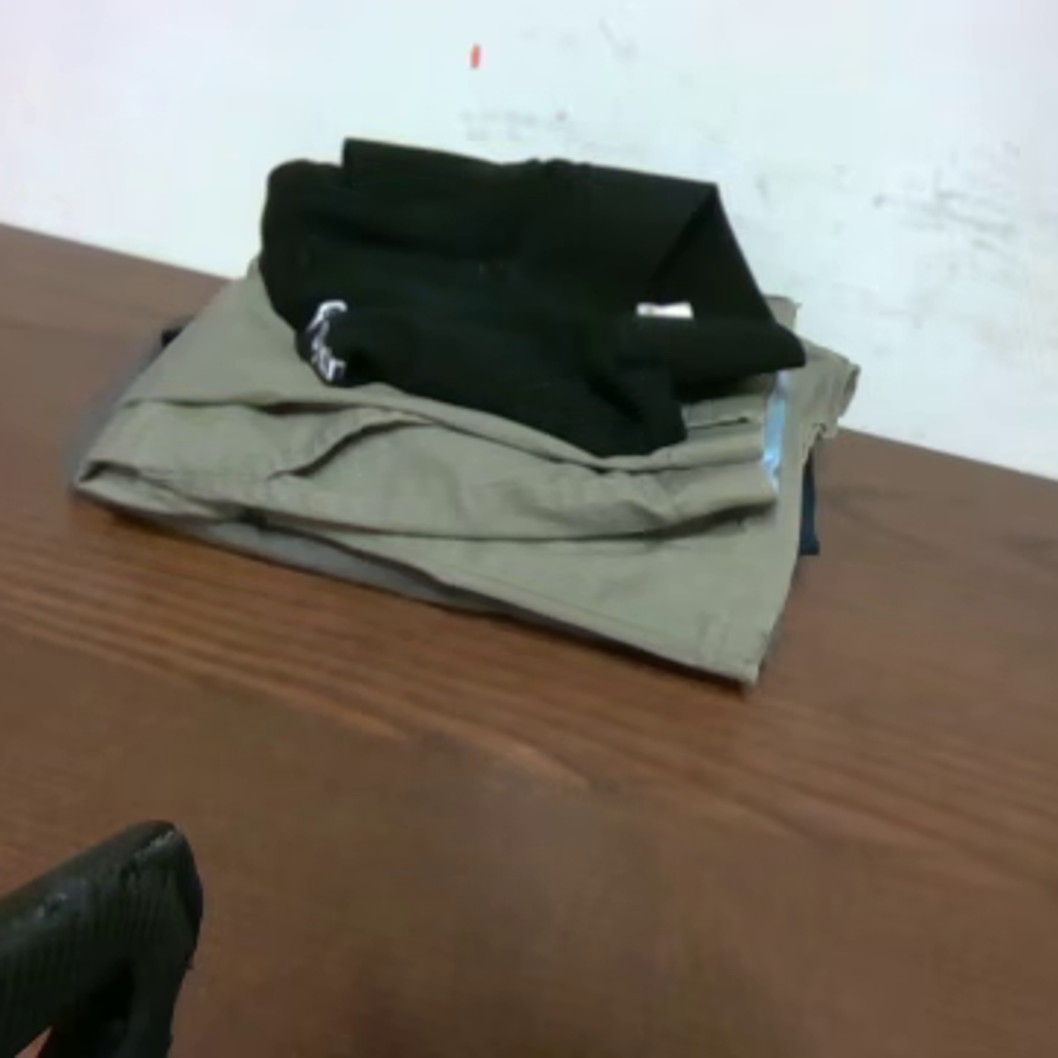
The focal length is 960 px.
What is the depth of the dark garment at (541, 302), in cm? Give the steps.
Actual span ~ 24.0 cm
Edge pixels: (259, 262), (795, 339)
Span in the image = sqrt((795 - 259)**2 + (339 - 262)**2) = 542 px
Depth = focal length * actual span / span in the image = 960 * 24.0 / 542 = 42.5 cm
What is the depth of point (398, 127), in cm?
55.6
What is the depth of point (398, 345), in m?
0.370
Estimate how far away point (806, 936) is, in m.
0.287
